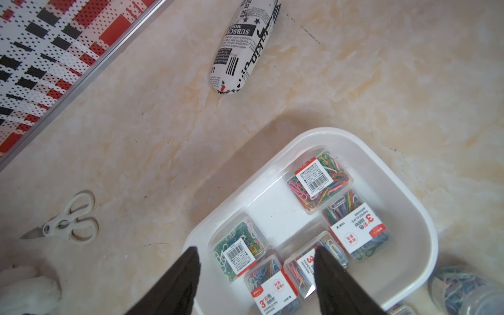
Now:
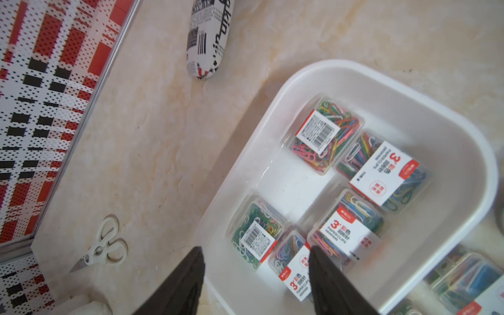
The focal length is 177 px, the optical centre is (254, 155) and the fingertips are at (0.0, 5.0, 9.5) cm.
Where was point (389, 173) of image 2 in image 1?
[362, 229]
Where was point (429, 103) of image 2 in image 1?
[404, 189]
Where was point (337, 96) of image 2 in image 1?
[336, 153]
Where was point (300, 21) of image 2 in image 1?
[320, 76]
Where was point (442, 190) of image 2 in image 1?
[397, 253]
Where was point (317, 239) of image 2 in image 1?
[292, 268]
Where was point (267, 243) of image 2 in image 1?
[248, 261]
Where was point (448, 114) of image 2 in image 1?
[412, 199]
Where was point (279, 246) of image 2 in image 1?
[257, 266]
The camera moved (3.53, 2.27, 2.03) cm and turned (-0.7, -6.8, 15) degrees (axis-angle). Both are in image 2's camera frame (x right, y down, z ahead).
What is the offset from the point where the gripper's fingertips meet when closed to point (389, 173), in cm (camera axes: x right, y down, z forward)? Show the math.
Match in image 1: (362, 229)
Lens distortion: small, but non-square pixels can throw off triangulation
Estimated depth: about 15.9 cm
Right of the camera = (x - centre x) * depth / focal length = (389 - 254) * 15.9 / 177 = 12.1 cm
Down from the camera = (y - centre y) * depth / focal length = (173 - 155) * 15.9 / 177 = 1.6 cm
From the fingertips = (right, down, depth) - fingertips = (12.1, 1.6, 15.9) - (0.0, 5.0, 9.5) = (12.1, -3.4, 6.4) cm
Between the fingers? no
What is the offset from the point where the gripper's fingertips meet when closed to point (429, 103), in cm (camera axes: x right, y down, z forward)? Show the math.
Match in image 1: (404, 189)
Lens distortion: small, but non-square pixels can throw off triangulation
Estimated depth: about 12.4 cm
Right of the camera: about 12.3 cm
Down from the camera: about -3.4 cm
From the fingertips = (right, down, depth) - fingertips = (12.3, -3.4, 12.4) - (0.0, 5.0, 9.5) = (12.3, -8.4, 2.9) cm
Between the fingers? no
